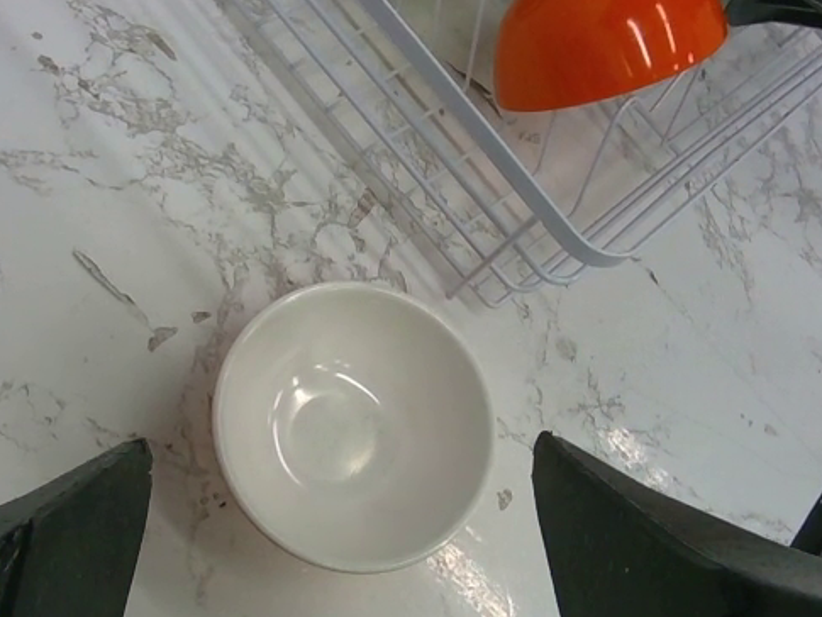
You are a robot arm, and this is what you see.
### Pushing the orange bowl located at x=592, y=31 from its left side in the image, would it travel toward the middle or the edge of the photo?
the edge

### Sweeping your eyes across from the left edge, would the orange bowl located at x=592, y=31 be seen after or before the midpoint?
after

